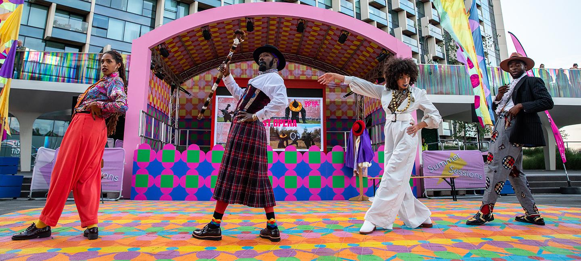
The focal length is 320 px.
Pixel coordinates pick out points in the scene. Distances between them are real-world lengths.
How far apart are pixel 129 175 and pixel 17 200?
88.3 inches

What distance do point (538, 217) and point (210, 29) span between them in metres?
8.48

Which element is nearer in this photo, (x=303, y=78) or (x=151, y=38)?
(x=151, y=38)

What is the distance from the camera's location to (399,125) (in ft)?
10.5

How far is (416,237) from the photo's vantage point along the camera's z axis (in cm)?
273

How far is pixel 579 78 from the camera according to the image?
46.8 ft

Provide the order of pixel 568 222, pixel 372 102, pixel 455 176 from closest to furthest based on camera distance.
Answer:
pixel 568 222 → pixel 455 176 → pixel 372 102

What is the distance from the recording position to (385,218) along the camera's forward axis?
3045 mm

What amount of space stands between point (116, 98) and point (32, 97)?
1351 centimetres

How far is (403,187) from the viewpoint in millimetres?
3098

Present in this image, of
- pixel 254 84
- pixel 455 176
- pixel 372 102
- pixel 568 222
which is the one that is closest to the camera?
pixel 254 84

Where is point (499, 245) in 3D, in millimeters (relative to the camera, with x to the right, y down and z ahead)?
(1558, 856, 2414)

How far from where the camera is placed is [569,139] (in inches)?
739

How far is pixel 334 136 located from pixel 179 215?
1052 centimetres

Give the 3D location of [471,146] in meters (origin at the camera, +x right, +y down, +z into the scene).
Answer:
(13.43, 1.20, 24.02)

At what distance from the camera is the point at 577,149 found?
18.5 metres

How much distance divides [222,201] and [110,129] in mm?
1423

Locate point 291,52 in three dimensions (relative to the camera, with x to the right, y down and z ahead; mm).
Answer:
(50, -2789, 11555)

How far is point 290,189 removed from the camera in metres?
7.53

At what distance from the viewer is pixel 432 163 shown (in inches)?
320

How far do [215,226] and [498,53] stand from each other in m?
46.2

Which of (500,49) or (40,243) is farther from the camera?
(500,49)

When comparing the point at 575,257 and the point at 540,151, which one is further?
the point at 540,151
